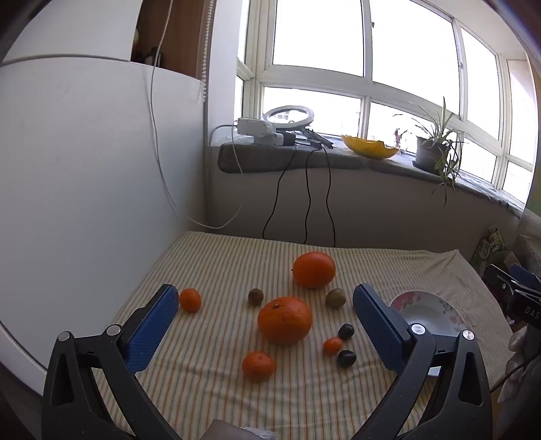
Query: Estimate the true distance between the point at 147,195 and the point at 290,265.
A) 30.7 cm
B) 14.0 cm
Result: A)
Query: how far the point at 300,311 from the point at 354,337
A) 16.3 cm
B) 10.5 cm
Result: B)
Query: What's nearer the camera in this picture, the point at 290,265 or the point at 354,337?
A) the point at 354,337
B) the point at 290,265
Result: A)
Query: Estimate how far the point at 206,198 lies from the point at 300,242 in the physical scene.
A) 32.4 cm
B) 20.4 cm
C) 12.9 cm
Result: A)
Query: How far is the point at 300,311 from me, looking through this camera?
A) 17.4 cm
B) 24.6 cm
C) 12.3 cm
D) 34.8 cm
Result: B)
